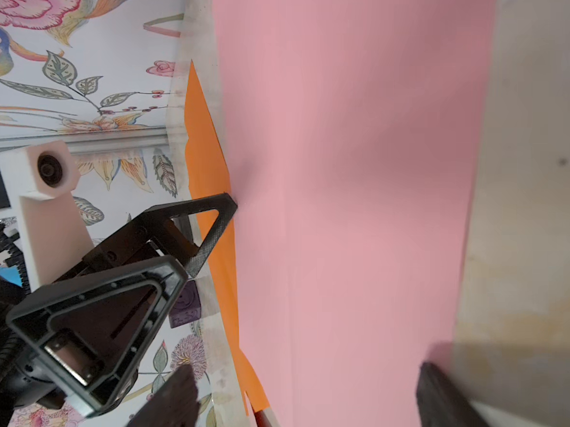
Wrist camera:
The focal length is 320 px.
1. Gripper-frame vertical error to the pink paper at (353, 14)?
Around 3.6 inches up, I think.
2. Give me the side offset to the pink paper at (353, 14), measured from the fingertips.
My estimate is 0.5 inches to the right.
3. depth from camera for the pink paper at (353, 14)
Depth: 3.8 inches.
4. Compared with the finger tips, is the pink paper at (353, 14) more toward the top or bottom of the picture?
The pink paper at (353, 14) is closer to the top edge than the finger tips.
